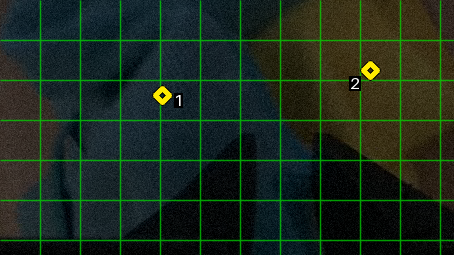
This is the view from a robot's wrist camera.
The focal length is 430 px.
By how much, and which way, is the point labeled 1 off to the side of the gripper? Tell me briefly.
Close to 36 millimeters to the left.
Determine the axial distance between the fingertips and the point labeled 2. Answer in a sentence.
It's 74 millimeters.
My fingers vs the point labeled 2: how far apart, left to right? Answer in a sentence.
It comes to 43 millimeters to the right.
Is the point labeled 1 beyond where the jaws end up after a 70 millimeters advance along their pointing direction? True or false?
false
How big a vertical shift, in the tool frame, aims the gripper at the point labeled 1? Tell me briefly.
6 millimeters up in the wrist view.
